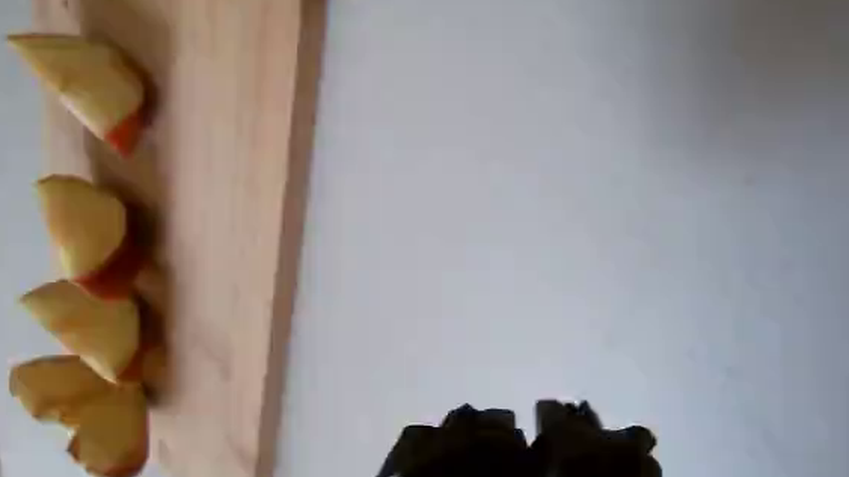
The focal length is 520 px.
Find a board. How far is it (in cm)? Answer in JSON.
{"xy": [239, 113], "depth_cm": 16.7}
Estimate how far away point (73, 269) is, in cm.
19.0
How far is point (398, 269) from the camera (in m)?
0.157
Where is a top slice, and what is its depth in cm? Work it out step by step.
Location: (82, 77)
Endpoints: (61, 101), (116, 46)
Size in the image = √((116 - 61)² + (101 - 46)²) = 78 px
Real size ≈ 2.8 cm
Depth = focal length × real size / size in the image = 520 × 2.8 / 78 = 18.7 cm
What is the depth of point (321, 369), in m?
0.189
